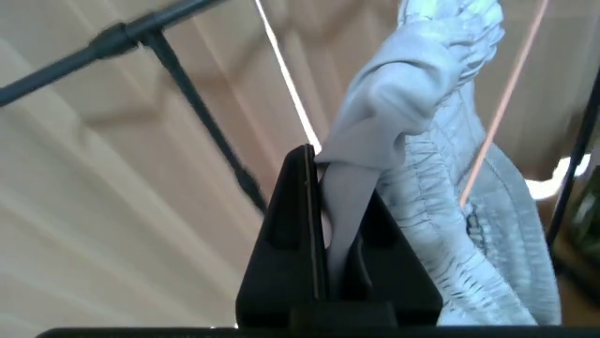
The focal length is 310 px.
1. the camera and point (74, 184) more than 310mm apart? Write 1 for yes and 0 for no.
1
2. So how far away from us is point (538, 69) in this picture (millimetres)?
844mm
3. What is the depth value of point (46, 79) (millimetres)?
397mm
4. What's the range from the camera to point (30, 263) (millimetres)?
771mm
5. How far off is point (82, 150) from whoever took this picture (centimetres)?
63.5cm
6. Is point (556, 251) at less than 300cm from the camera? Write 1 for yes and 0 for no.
1
